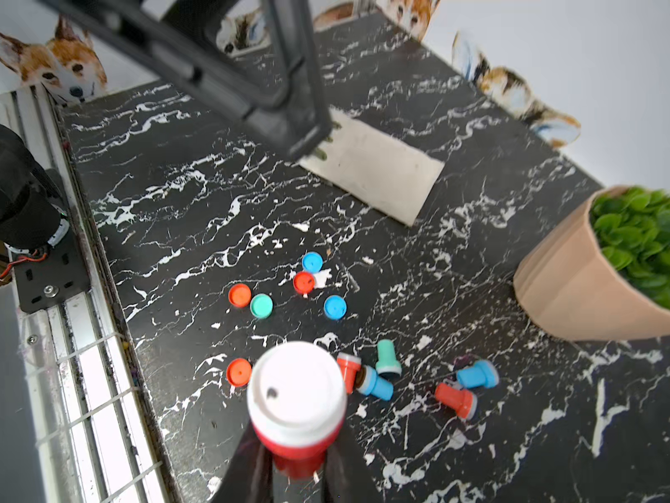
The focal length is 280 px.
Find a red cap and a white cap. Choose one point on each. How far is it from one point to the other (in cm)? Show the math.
Red cap: pixel (303, 280), depth ≈ 35.2 cm
White cap: pixel (278, 404), depth ≈ 6.8 cm
Offset in the image plane ≈ 0.9 cm
Depth offset = 35.2 - 6.8 = 28.4 cm
Total distance = √(offset in the image plane² + depth offset²) = √(0.9² + 28.4²) = 28.4 cm
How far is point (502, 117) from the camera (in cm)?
51.4
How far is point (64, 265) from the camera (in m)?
0.341
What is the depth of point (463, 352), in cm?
32.4
